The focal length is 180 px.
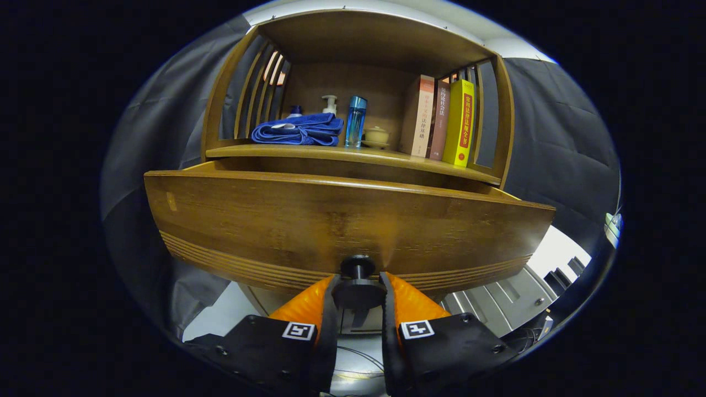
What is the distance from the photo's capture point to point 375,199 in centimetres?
12.4

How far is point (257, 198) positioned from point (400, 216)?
0.354 feet

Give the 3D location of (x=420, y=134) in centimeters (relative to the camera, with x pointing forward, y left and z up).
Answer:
(40.6, -15.7, 20.7)

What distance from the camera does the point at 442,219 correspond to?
132 millimetres

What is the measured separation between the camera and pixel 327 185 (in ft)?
0.391

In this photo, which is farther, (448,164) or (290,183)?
(448,164)

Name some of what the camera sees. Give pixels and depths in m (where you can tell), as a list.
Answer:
- deep blue towel [300, 131]: 0.307 m
- white pump bottle [330, 105]: 0.480 m
- translucent blue bottle [355, 121]: 0.489 m
- drawer [342, 220]: 0.129 m
- beige pot [377, 135]: 0.486 m
- cabinet [220, 99]

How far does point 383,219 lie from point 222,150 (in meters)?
0.299

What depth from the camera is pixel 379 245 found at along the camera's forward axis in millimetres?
138

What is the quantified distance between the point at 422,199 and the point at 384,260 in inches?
2.57

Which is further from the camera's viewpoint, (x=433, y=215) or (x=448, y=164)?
(x=448, y=164)

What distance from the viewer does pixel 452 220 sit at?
133 millimetres

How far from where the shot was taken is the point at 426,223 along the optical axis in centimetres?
13.3

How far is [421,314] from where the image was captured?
0.078 metres

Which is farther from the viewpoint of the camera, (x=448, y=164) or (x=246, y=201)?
(x=448, y=164)

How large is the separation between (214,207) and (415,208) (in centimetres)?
16.9

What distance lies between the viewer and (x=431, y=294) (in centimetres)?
16.1

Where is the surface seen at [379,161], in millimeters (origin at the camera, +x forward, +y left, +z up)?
(247, -29, 72)
